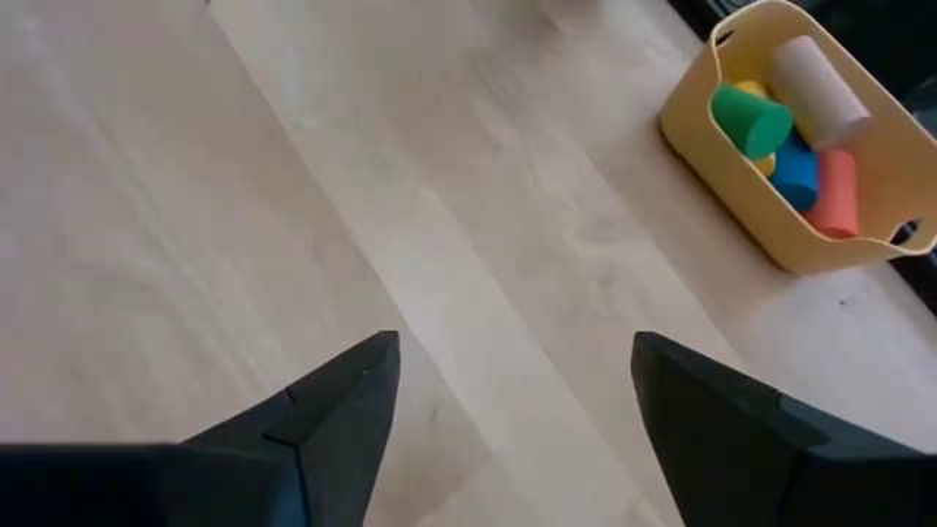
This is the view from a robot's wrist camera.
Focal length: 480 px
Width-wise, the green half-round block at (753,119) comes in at 2.7 cm.
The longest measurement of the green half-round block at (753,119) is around 4.1 cm.
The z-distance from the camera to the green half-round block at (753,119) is 24.1 cm.
